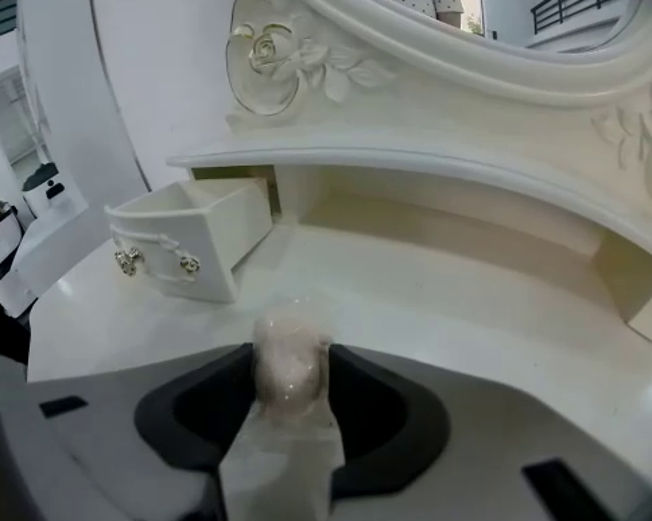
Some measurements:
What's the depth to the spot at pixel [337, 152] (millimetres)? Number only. 143
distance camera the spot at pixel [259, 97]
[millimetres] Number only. 212
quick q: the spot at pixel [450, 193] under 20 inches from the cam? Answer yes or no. yes
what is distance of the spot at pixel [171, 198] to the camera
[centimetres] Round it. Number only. 21
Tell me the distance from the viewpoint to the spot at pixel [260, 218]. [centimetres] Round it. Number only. 18
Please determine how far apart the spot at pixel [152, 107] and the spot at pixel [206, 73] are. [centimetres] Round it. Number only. 26
